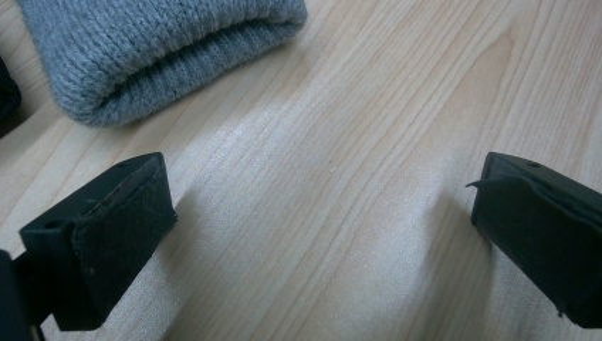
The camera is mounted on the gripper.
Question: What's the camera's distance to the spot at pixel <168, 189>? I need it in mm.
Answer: 83 millimeters

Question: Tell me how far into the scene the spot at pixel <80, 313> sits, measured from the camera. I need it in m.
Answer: 0.057 meters

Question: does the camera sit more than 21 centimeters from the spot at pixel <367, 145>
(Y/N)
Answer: N

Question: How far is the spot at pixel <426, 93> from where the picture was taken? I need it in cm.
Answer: 11.5 centimeters

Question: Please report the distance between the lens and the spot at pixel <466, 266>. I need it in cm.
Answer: 9.2 centimeters

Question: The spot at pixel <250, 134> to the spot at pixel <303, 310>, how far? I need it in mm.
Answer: 59 millimeters

